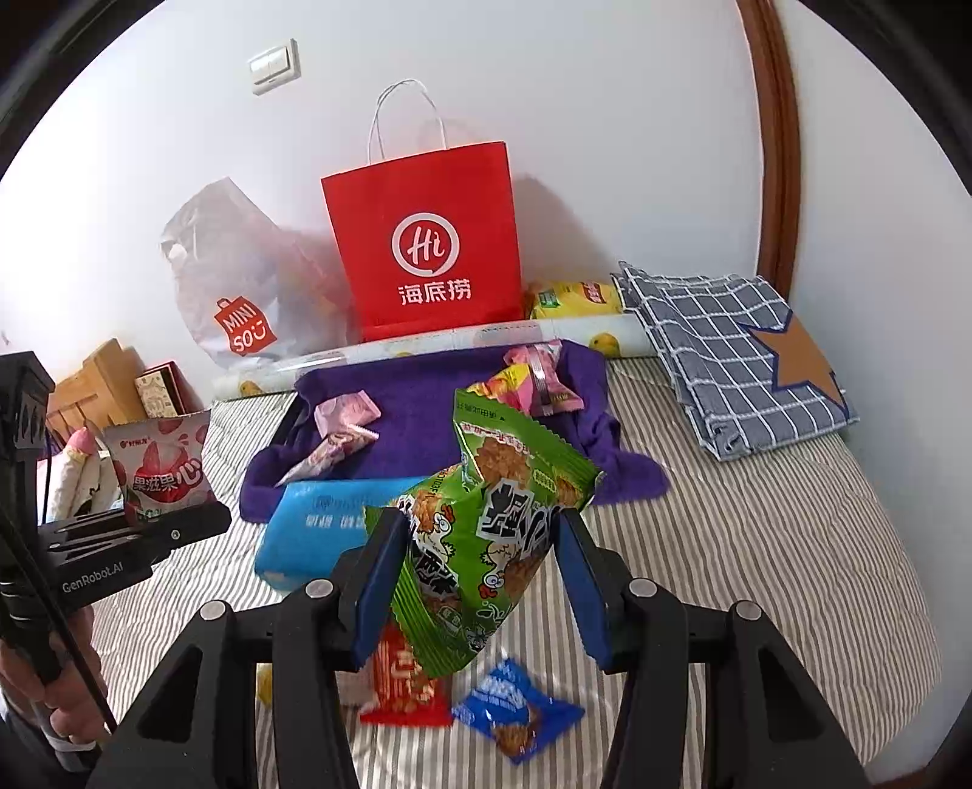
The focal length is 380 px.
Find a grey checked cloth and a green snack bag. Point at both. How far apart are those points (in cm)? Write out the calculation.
Grey checked cloth: at (693, 318), depth: about 41.6 cm
Green snack bag: at (480, 519), depth: about 10.2 cm
Difference in the image plane: about 32.1 cm
Depth difference = 41.6 - 10.2 = 31.4 cm
Distance = sqrt(difference in the image plane^2 + depth difference^2) = sqrt(32.1^2 + 31.4^2) = 44.9 cm
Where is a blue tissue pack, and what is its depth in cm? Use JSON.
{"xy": [319, 516], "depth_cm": 24.0}
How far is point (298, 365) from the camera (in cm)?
46.1
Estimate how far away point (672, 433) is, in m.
0.34
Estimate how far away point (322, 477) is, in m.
0.33
